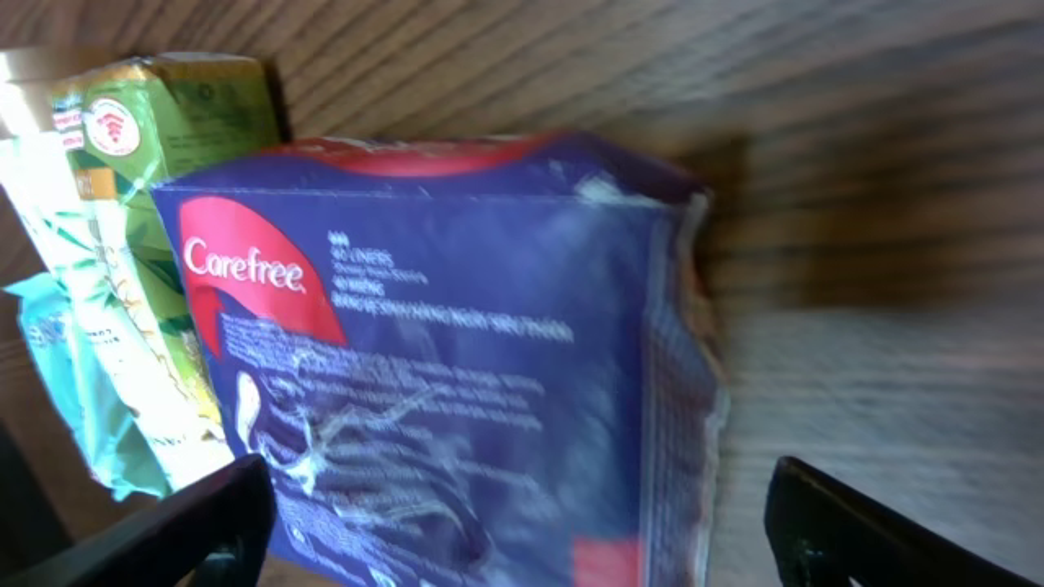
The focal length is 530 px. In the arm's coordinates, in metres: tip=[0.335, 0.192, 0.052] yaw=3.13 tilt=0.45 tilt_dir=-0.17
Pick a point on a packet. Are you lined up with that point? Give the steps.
Packet: pixel (451, 320)
Spot straight below the gripper: (517, 483)
Offset right in the image ≈ -0.013 m
Offset up in the image ≈ 0.029 m
Image right, in the arm's axes = (cos(yaw), sin(yaw)) = (cos(3.13), sin(3.13)) = (-1.000, 0.012)
Image up, in the arm's axes = (-sin(yaw), cos(yaw)) = (-0.012, -1.000)
Move = offset right × image right + offset up × image up = -0.013 × (-1.000, 0.012) + 0.029 × (-0.012, -1.000) = (0.013, -0.029) m
Goal = tip + move = (0.335, 0.192) + (0.013, -0.029) = (0.348, 0.163) m
Length of the move = √(0.013² + (-0.029)²) = 0.032 m
Lined up (within 0.02 m)? 0.032 ≥ 0.02, so no
